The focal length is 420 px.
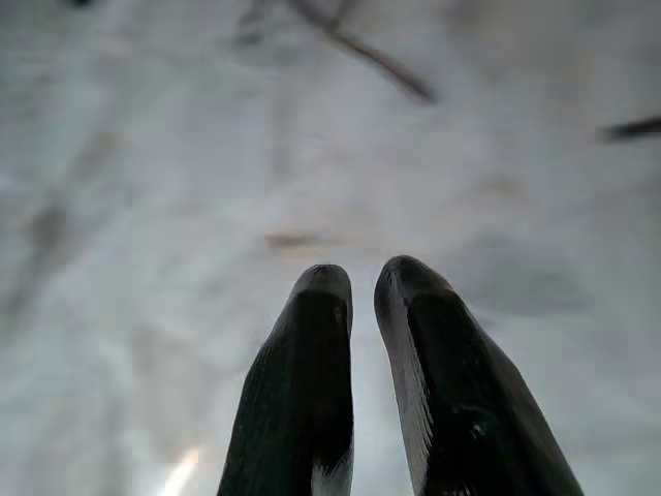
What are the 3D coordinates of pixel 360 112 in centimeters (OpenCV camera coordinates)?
(5.3, -31.0, 92.2)

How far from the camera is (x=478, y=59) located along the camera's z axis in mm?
815

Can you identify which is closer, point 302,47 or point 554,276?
point 554,276

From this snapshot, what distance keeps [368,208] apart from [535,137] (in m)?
0.33

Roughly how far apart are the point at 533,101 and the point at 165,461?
3.587 ft

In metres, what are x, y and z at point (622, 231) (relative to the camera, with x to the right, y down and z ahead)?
(0.492, -0.036, 0.719)

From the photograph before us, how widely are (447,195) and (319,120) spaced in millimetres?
380

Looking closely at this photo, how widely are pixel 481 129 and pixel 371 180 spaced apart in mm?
231

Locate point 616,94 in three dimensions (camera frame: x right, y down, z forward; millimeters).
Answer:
(484, -276, 721)

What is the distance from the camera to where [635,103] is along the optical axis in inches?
28.03

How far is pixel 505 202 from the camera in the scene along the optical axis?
29.37 inches

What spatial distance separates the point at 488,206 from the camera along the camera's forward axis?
2.470 feet

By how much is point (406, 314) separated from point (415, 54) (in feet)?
3.08

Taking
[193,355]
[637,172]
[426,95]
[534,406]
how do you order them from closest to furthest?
[534,406], [637,172], [426,95], [193,355]

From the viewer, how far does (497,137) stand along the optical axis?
2.515ft

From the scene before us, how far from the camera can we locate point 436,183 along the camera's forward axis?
794 mm

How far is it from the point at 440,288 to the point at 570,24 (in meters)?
0.91

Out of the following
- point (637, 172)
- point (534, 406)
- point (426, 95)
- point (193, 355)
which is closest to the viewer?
point (534, 406)

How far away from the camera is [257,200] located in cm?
102.6

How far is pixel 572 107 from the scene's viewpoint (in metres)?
0.74

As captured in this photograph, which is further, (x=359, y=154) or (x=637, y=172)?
(x=359, y=154)

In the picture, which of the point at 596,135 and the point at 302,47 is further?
the point at 302,47

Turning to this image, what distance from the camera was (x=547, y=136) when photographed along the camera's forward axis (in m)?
0.74
